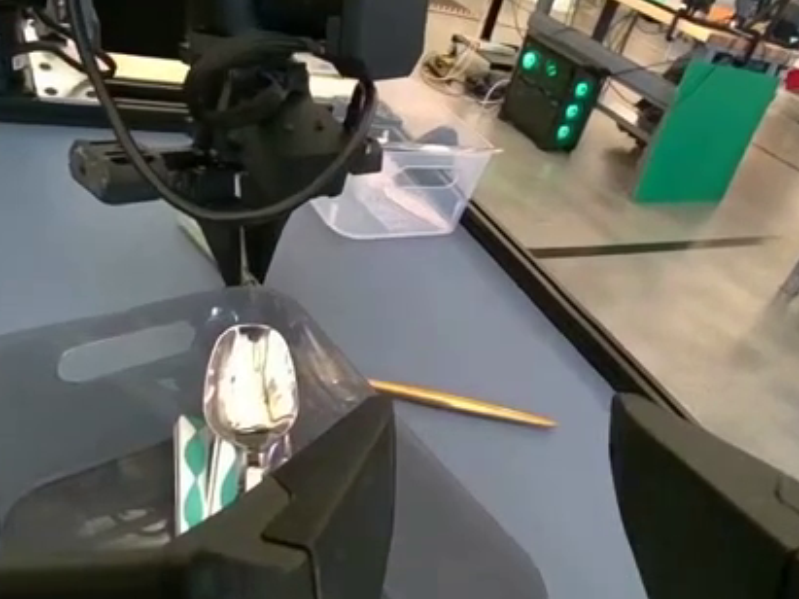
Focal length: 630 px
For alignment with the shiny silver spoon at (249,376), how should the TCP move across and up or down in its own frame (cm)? Shift 9.2cm to the left and 6.3cm down.
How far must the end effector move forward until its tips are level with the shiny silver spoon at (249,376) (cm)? 15.5cm more.
